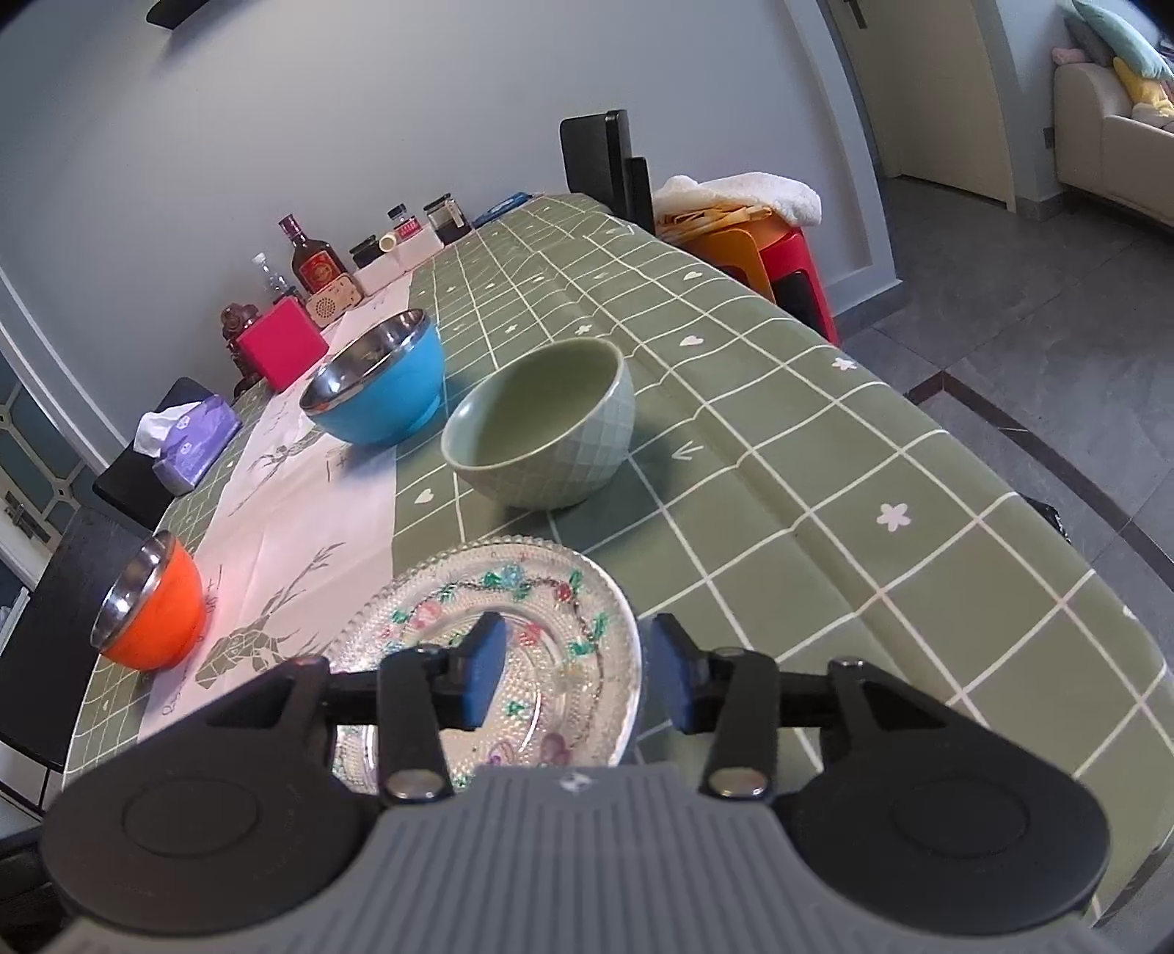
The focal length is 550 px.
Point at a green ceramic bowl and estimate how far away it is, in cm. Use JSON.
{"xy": [572, 389], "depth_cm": 29.9}
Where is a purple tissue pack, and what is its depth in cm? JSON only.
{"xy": [197, 439], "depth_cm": 72.3}
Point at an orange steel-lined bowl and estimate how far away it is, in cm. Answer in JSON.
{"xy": [152, 614], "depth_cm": 32.1}
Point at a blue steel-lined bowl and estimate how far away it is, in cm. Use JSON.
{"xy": [376, 392], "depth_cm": 37.7}
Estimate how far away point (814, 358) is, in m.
0.274
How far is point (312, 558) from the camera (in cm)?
36.9
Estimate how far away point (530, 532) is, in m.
0.279
